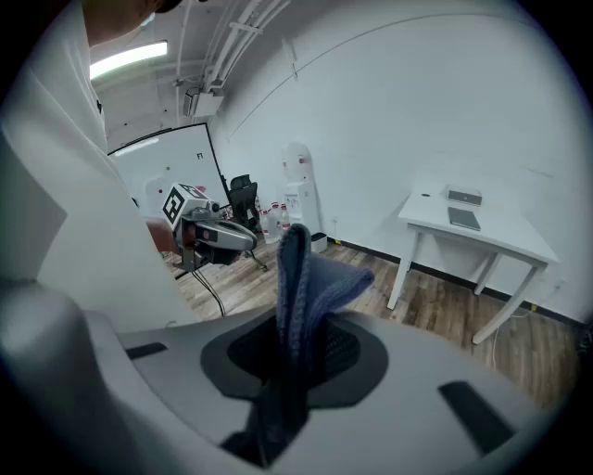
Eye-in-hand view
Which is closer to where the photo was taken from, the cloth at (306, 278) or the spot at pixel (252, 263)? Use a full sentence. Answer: Checking the cloth at (306, 278) against the spot at pixel (252, 263), the one with less depth is the cloth at (306, 278).
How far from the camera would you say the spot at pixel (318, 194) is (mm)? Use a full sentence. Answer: The spot at pixel (318, 194) appears at a camera distance of 1502 mm.
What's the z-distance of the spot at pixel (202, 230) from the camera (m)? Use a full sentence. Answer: Relative to the camera, the spot at pixel (202, 230) sits at a depth of 0.219 m.
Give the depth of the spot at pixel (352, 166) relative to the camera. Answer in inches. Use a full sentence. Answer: Relative to the camera, the spot at pixel (352, 166) sits at a depth of 42.8 in.
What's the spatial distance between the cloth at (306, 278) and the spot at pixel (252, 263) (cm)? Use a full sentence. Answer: The direct distance between the cloth at (306, 278) and the spot at pixel (252, 263) works out to 171.7 cm.
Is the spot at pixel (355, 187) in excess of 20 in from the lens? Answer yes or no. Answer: yes
